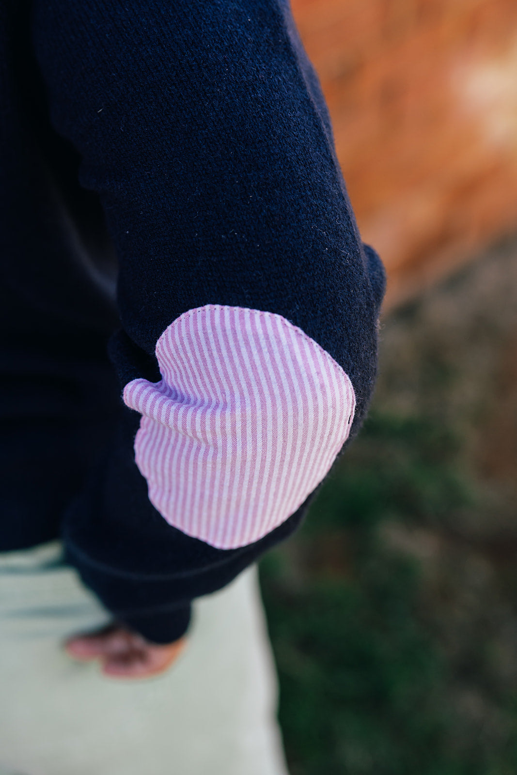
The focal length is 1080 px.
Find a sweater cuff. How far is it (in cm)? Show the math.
Location: (160, 623)
Edge pixels: (119, 621), (189, 622)
Apparent size = sqrt((189 - 119)**2 + (622 - 621)**2) = 70 px
Actual size ~ 5.5 cm
Distance from the camera = focal length * actual size / apparent size = 1080 * 5.5 / 70 = 84.9 cm
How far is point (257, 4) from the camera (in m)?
0.628
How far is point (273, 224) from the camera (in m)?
0.619
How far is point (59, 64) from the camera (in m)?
0.634
